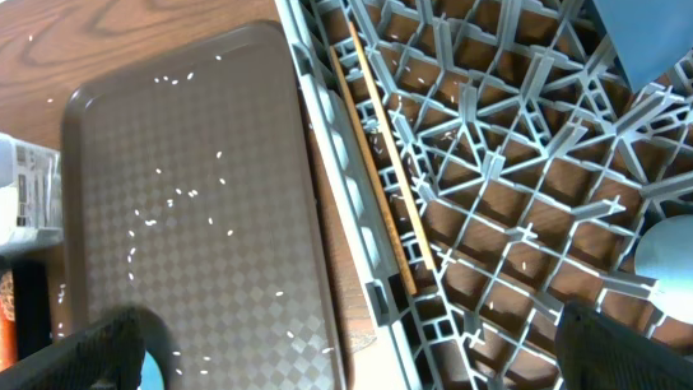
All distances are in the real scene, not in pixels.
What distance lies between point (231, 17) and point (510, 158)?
0.34 meters

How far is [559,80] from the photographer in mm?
336

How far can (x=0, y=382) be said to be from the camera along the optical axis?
0.203ft

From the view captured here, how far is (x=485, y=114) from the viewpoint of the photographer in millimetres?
356

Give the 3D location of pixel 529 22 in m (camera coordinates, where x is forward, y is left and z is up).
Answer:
(0.355, -0.159, 0.150)

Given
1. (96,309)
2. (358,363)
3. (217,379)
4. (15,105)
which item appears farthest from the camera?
(15,105)

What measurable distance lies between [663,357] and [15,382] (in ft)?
0.34

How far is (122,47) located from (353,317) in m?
0.42

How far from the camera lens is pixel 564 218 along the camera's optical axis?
332 millimetres

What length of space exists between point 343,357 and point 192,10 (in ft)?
1.36

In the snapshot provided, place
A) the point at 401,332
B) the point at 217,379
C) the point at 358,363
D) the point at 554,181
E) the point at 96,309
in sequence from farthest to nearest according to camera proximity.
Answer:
the point at 96,309, the point at 217,379, the point at 358,363, the point at 554,181, the point at 401,332

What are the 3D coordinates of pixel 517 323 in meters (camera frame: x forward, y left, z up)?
(0.336, -0.139, -0.104)

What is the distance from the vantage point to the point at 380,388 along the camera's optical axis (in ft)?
1.20

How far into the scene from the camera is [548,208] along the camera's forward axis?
33.7 cm

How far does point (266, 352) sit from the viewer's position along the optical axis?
39.4 cm

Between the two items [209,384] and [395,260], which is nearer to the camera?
[395,260]

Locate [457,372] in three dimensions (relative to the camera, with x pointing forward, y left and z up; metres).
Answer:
(0.344, -0.093, -0.147)

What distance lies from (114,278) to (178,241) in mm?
91

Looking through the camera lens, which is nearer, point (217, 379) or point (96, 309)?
point (217, 379)

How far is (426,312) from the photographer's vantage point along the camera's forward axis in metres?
0.35

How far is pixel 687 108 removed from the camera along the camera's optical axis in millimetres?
309

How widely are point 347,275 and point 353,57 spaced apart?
205mm

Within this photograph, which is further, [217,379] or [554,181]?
[217,379]
